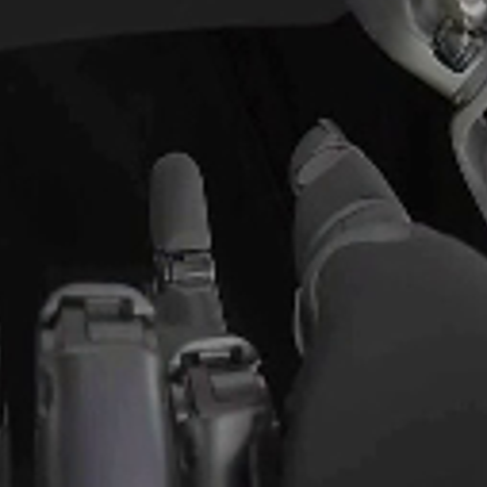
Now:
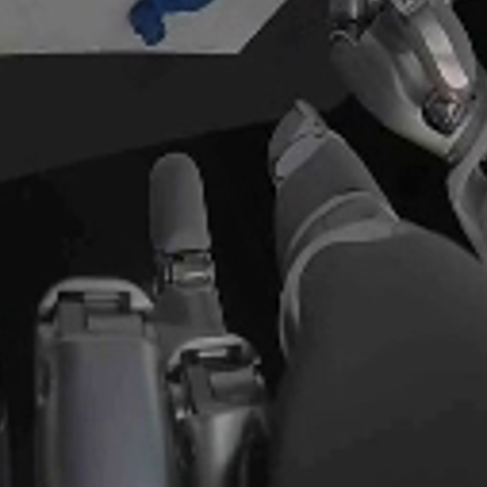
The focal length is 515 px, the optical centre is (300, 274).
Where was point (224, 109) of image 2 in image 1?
[219, 5]
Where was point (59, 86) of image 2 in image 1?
out of view
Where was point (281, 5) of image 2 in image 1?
out of view
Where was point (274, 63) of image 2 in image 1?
out of view
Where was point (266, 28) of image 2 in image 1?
out of view
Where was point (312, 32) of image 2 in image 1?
out of view
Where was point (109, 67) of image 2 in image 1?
out of view
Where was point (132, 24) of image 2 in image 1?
out of view
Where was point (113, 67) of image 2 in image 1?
out of view
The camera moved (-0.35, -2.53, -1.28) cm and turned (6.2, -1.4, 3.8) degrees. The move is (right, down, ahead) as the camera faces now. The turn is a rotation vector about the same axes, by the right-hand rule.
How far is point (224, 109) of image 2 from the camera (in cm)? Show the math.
In image 1: (219, 5)
Lens distortion: too large to triangulate
Estimated depth ≈ 58.8 cm
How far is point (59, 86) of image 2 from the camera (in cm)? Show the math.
In image 1: out of view, so can't triangulate
Estimated depth ≈ 33.3 cm
